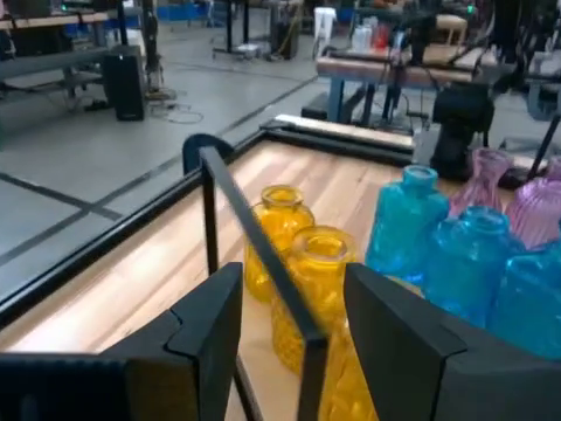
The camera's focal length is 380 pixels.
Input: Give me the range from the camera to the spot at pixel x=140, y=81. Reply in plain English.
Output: Roughly 313 cm from the viewpoint.
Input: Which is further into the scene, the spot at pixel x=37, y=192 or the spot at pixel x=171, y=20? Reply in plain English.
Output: The spot at pixel x=171, y=20, it's more distant.
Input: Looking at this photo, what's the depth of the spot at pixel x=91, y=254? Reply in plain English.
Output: Maybe 44 cm.
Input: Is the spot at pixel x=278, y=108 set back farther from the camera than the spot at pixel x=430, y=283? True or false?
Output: true
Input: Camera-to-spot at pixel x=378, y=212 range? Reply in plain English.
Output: Around 36 cm.
